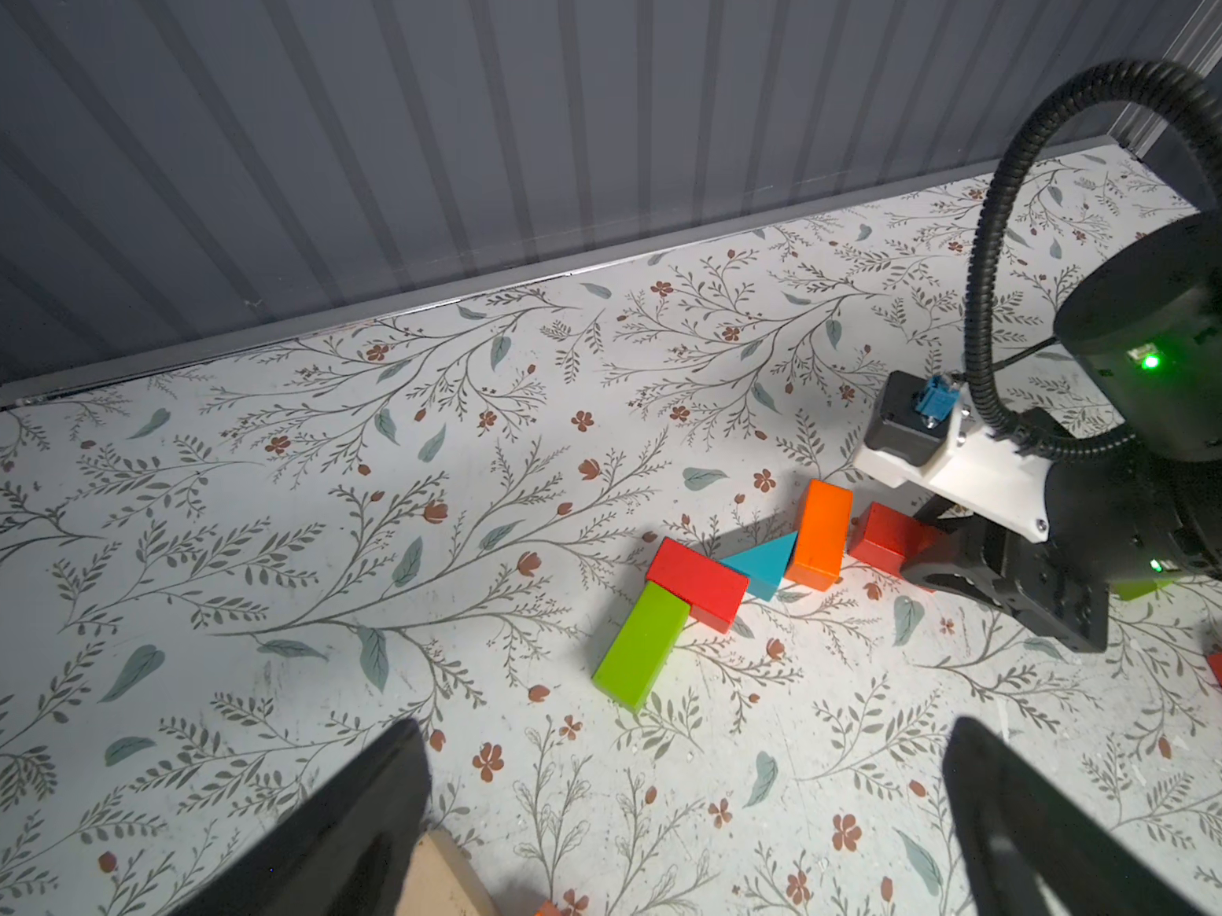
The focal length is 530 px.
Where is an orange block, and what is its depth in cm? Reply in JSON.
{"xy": [827, 501], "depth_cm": 34.9}
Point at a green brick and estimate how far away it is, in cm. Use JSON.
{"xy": [628, 671], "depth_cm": 29.0}
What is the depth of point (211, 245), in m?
0.39
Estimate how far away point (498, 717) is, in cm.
30.1
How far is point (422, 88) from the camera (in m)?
0.36
